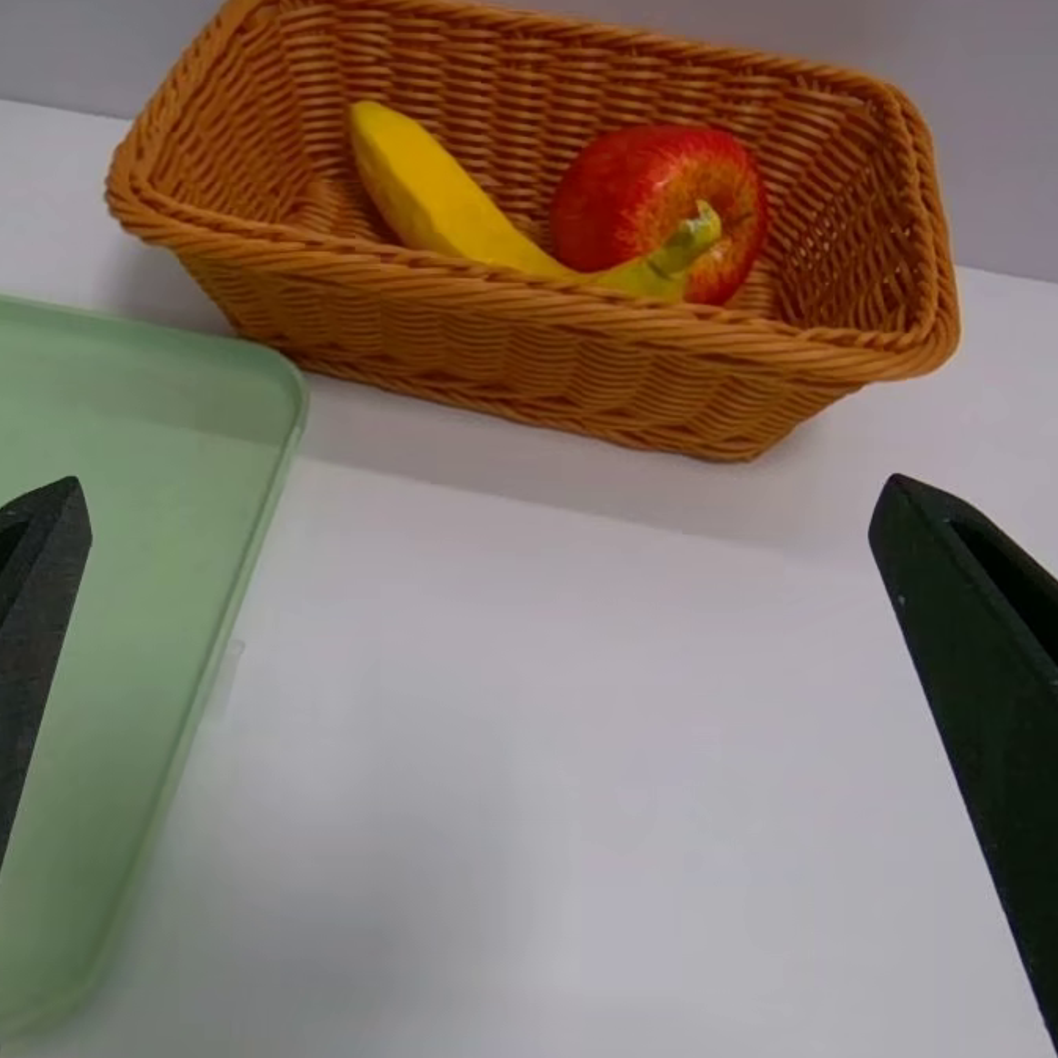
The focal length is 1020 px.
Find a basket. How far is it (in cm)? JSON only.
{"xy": [538, 343], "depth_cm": 35.9}
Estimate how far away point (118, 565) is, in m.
0.360
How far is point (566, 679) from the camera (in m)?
0.343
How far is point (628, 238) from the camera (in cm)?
37.8
